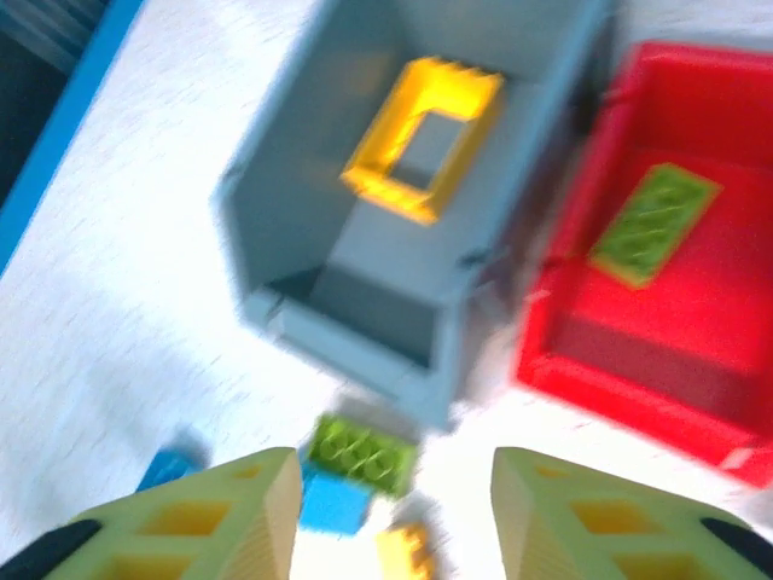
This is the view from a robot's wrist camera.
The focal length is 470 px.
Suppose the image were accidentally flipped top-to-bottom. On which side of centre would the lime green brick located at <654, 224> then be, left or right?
right
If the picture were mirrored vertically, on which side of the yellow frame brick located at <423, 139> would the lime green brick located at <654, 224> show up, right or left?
right
